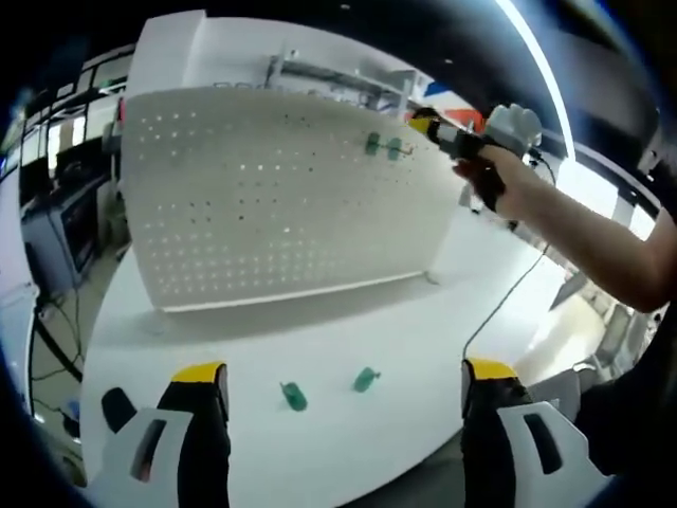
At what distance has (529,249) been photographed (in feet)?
4.255

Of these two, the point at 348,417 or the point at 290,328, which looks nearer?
the point at 348,417

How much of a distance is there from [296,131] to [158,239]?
0.266 m

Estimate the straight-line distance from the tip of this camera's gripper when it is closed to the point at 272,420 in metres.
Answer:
0.219

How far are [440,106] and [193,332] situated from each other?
439.2 cm

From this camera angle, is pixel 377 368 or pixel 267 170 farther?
pixel 377 368

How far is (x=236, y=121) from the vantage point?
9.19 inches

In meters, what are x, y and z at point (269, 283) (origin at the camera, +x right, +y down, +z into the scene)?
(-0.137, 0.046, 0.407)

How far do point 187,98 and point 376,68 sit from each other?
332.2 centimetres

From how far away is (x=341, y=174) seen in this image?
35.3 cm

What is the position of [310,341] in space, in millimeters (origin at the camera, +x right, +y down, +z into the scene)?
(-55, 143, 370)

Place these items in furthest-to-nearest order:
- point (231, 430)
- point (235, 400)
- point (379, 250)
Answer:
point (379, 250) → point (235, 400) → point (231, 430)

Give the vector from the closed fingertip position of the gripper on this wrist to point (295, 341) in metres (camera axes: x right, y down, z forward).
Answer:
(-0.077, 0.091, 0.238)

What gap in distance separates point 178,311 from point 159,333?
6.4 centimetres

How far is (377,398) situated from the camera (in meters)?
0.294

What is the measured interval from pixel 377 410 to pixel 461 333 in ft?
0.929

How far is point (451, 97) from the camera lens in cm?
297.5

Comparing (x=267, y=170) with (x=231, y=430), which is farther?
(x=267, y=170)

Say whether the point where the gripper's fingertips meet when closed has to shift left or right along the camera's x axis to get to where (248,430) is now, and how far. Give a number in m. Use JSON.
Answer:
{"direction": "left", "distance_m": 0.120}

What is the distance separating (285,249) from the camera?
1.257 ft

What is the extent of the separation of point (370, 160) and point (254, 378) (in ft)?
1.310

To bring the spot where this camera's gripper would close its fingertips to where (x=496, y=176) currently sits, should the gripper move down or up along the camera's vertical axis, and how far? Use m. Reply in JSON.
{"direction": "up", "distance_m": 0.154}

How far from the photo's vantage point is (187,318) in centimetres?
33.5

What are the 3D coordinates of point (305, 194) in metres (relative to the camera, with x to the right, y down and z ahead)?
(-0.058, -0.102, 0.345)

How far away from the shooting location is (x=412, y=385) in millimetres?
320

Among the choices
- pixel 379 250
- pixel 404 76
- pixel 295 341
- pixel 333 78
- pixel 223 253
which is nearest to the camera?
pixel 223 253

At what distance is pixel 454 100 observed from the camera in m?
3.019
